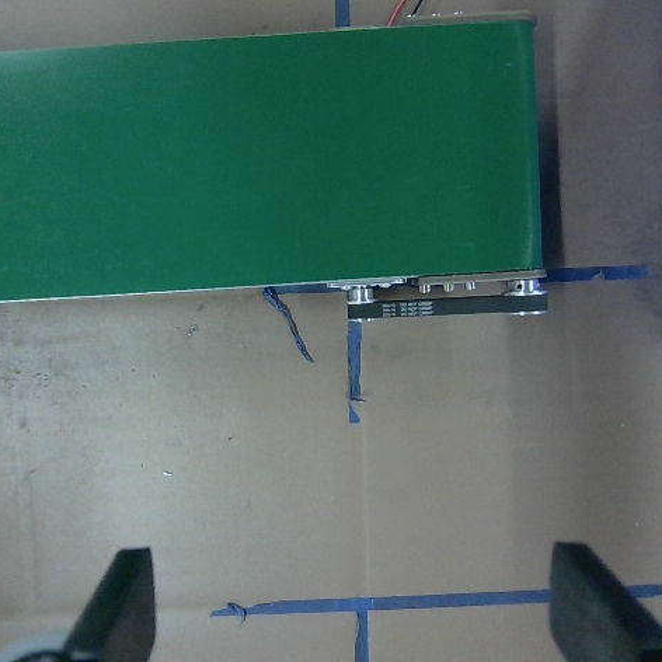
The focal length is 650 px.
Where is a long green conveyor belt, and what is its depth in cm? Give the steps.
Pixel: (302, 157)
Opposite edges: (183, 41), (197, 287)
Size in the image = √((197 − 183)² + (287 − 41)²) = 246 px
Real size ≈ 14.8 cm
Distance = focal length × real size / size in the image = 650 × 14.8 / 246 = 39.1 cm
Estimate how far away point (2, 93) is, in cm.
39.3
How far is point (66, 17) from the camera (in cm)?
45.7
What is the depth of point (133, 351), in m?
0.474
